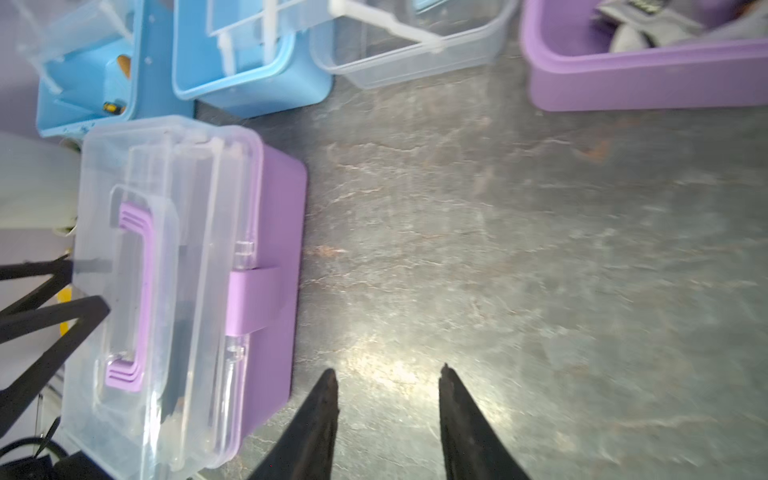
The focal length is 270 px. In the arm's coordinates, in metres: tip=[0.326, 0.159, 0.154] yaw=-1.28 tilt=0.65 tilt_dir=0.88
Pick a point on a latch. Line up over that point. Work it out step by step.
Latch: at (253, 300)
Going straight down, the gripper lands at: (452, 310)
Offset right in the picture ≈ -0.144 m
Offset up in the picture ≈ 0.009 m
Picture right, in the arm's axes = (cos(yaw), sin(yaw)) = (cos(-1.28), sin(-1.28)) = (0.287, -0.958)
Picture up, in the arm's axes = (-sin(yaw), cos(yaw)) = (0.958, 0.287)
Move = offset right · picture right + offset up · picture up = -0.144 · (0.287, -0.958) + 0.009 · (0.958, 0.287) = (-0.033, 0.141) m
Target = tip + move = (0.326, 0.159) + (-0.033, 0.141) = (0.293, 0.300) m
Length of the move = √((-0.033)² + 0.141²) = 0.145 m
Lined up to begin with (within 0.02 m)? 0.145 ≥ 0.02, so no
